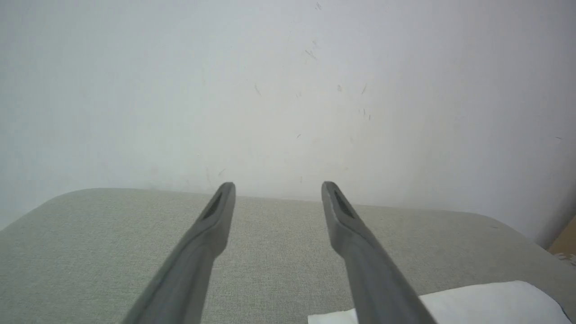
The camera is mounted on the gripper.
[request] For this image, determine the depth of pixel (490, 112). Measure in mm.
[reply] 607 mm.
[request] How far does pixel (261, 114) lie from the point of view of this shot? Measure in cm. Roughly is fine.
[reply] 56 cm.
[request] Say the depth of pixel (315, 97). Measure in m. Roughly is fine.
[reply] 0.55 m.
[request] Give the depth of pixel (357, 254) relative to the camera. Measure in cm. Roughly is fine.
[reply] 7 cm.
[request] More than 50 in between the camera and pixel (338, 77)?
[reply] Nope.
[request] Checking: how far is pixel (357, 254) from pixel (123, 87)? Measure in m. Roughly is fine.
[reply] 0.62 m.
